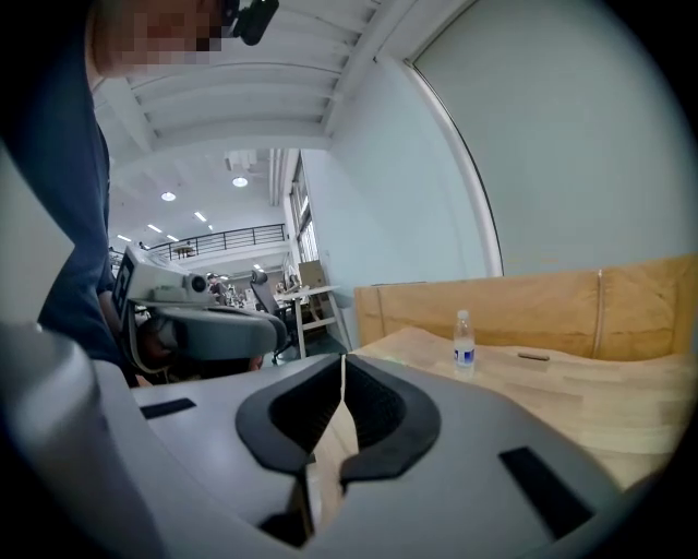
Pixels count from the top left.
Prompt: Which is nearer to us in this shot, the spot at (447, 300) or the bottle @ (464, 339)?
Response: bottle @ (464, 339)

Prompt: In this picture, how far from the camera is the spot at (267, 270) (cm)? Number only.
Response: 596.7

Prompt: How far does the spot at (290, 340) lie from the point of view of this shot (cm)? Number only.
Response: 200.0

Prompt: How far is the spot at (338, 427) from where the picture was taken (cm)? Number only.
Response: 35.5

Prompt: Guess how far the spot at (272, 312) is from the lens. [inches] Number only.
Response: 72.7

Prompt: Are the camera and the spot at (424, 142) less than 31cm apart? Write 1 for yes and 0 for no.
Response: 0

